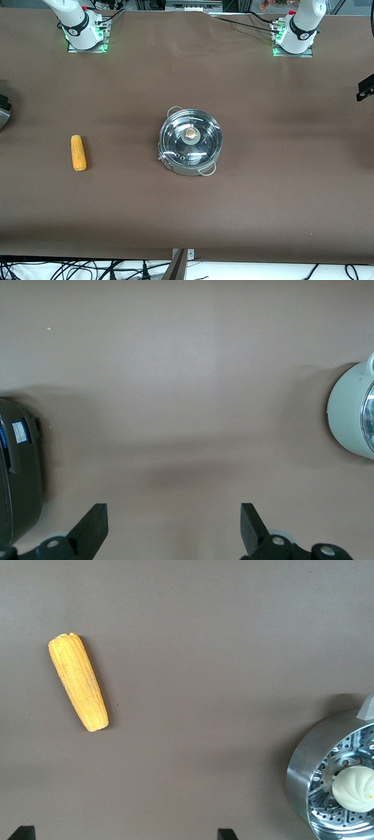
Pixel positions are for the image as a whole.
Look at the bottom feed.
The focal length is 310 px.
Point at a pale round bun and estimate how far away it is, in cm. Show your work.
Pixel: (358, 787)
Edges: (348, 768), (369, 811)
Apparent size = √((369 − 348)² + (811 − 768)²) = 48 px
Real size ≈ 7.5 cm
Distance from the camera = focal length × real size ÷ apparent size = 310 × 7.5 ÷ 48 = 48.4 cm
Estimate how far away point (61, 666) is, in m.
0.455
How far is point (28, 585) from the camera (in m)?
0.469
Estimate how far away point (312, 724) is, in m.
0.522
